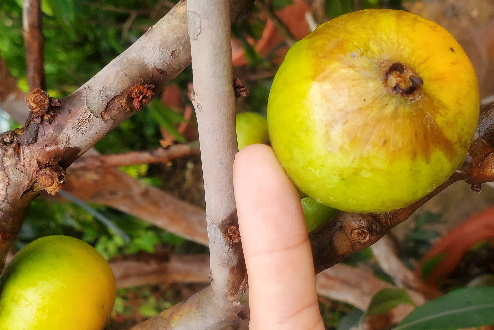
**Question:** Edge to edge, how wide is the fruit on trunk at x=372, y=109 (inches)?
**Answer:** Approximately 1.8 in

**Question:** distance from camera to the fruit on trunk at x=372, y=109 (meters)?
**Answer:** Approximately 0.138 m

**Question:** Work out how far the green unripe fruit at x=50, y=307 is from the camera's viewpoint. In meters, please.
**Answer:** Approximately 0.173 m

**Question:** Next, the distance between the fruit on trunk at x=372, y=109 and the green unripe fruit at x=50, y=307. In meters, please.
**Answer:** Approximately 0.095 m

